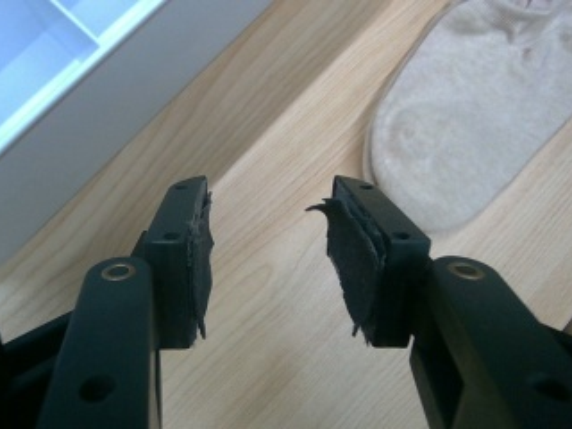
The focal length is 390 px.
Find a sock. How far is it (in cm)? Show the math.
Location: (481, 99)
Edges: (431, 31), (548, 139)
Apparent size = √((548 - 431)² + (139 - 31)²) = 159 px
Real size ≈ 8.5 cm
Distance from the camera = focal length · real size / apparent size = 390 · 8.5 / 159 = 20.8 cm
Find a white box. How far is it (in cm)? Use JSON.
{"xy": [34, 168], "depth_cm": 13.0}
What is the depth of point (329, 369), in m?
0.182
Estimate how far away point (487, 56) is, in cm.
21.0
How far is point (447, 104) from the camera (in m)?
0.205
